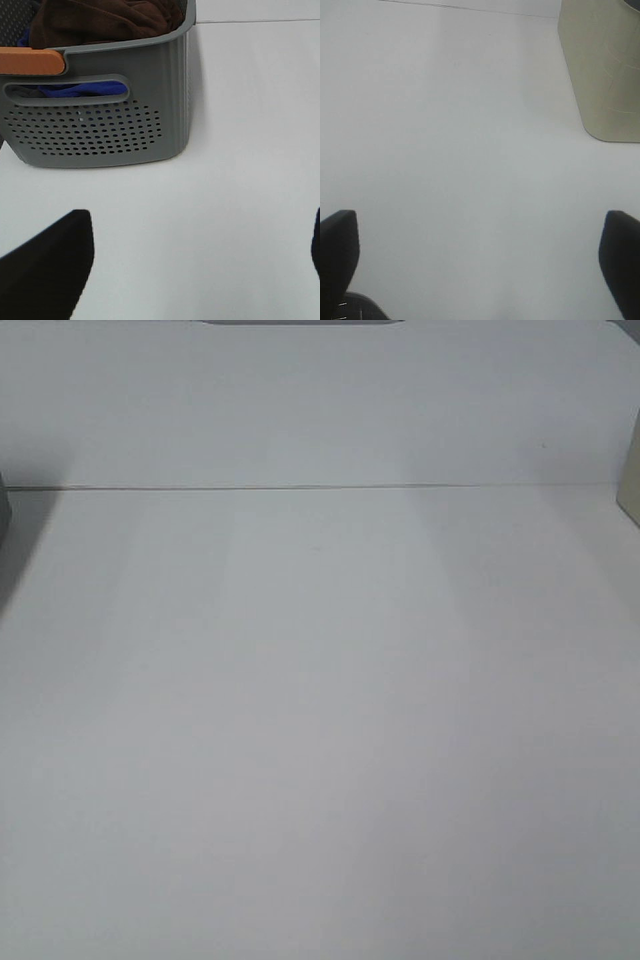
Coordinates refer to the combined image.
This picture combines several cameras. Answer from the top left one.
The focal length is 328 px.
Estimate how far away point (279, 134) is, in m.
0.48
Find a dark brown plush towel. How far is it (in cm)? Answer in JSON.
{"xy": [100, 21], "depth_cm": 43.7}
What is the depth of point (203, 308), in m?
0.33
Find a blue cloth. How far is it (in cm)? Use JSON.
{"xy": [83, 88], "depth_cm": 35.0}
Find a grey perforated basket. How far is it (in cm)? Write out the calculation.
Position in the image: (97, 126)
Opposite edges: (7, 143), (187, 73)
Span in pixels = √((187 - 7)² + (143 - 73)²) = 193 px
True span ≈ 23.4 cm
Depth = focal length × true span / span in pixels = 328 × 23.4 / 193 = 39.8 cm
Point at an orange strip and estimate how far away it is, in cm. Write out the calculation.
Position in the image: (25, 62)
Opposite edges: (27, 74), (28, 47)
Span in pixels = √((28 - 27)² + (74 - 47)²) = 27 px
True span ≈ 2.5 cm
Depth = focal length × true span / span in pixels = 328 × 2.5 / 27 = 30.4 cm
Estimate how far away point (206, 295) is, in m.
0.34
